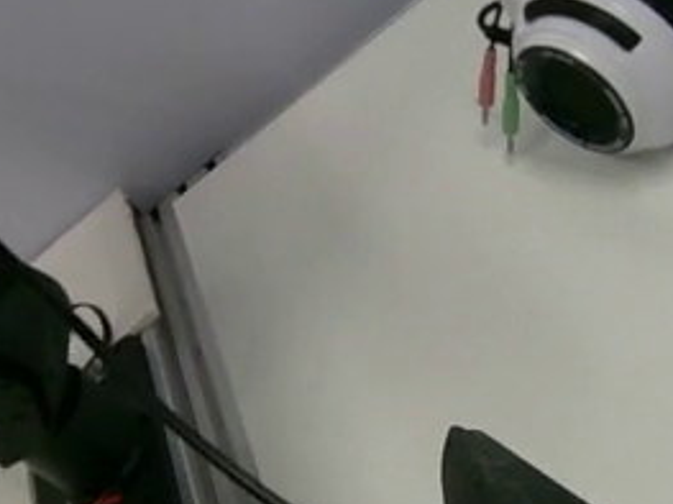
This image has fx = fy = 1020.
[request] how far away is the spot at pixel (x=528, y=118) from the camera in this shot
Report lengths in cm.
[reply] about 57.7cm
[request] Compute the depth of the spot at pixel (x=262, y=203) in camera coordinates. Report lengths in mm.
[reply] about 682mm
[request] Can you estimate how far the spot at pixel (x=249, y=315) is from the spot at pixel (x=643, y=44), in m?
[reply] about 0.278m
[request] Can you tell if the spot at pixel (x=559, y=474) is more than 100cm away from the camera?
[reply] no
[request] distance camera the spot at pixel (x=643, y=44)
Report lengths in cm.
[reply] about 44.4cm
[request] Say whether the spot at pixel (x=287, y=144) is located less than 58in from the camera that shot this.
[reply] yes
